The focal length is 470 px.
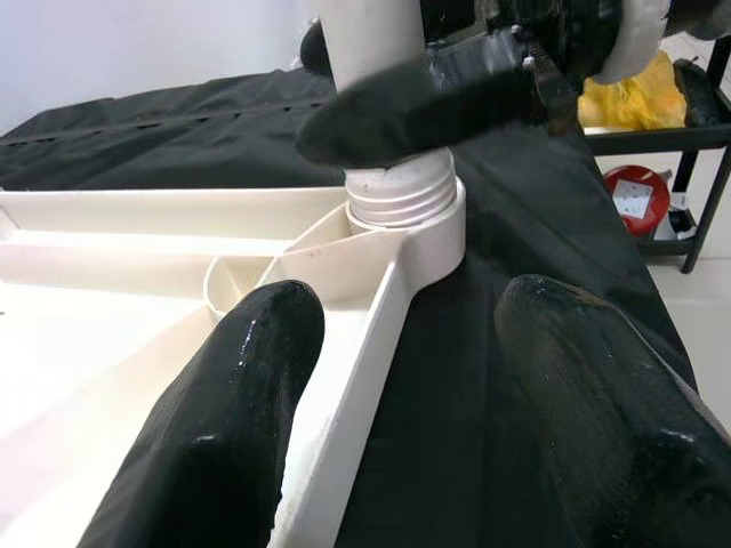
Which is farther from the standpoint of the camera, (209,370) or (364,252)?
(364,252)

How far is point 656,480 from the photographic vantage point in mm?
56

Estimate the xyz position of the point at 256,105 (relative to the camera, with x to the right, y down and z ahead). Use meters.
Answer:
(-0.106, -0.158, 0.432)

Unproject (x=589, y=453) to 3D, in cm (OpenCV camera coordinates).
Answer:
(3.0, 2.5, 6.3)

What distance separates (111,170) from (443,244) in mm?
331

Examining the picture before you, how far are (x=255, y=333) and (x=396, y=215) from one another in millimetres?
123

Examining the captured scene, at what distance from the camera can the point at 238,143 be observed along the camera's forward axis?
1.210ft

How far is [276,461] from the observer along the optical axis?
6.5 centimetres

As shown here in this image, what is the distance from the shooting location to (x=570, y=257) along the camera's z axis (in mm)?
208

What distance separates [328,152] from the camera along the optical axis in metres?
0.168

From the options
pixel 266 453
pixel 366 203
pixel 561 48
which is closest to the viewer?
pixel 266 453

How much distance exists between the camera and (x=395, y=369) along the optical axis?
176mm

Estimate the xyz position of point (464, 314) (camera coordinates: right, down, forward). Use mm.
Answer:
(40, 17, 194)

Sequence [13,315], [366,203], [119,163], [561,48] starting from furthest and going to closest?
[119,163], [13,315], [366,203], [561,48]

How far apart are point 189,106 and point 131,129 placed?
0.060m

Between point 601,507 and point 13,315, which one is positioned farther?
point 13,315

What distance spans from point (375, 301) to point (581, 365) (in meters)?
0.099

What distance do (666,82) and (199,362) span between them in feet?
3.298

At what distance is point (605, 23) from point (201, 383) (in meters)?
0.141

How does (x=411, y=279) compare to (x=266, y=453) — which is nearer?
(x=266, y=453)

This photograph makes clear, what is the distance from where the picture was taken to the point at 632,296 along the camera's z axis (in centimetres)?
18.5

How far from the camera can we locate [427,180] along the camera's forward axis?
183 millimetres

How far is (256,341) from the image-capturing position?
0.071 metres
